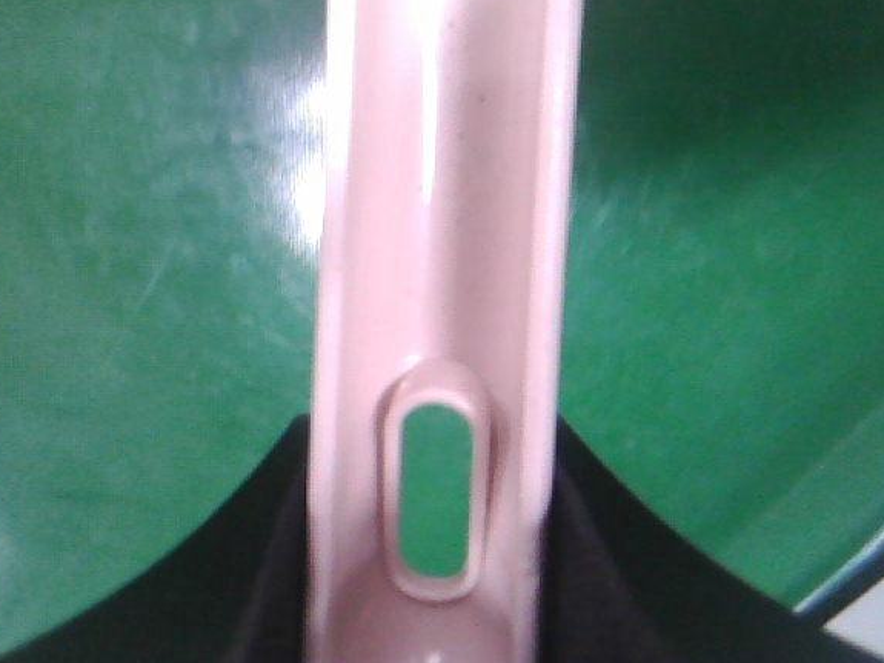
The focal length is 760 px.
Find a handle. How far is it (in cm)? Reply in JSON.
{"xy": [445, 245], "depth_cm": 11.2}
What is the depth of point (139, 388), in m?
0.248
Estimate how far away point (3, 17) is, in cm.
20.1
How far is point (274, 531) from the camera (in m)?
0.078
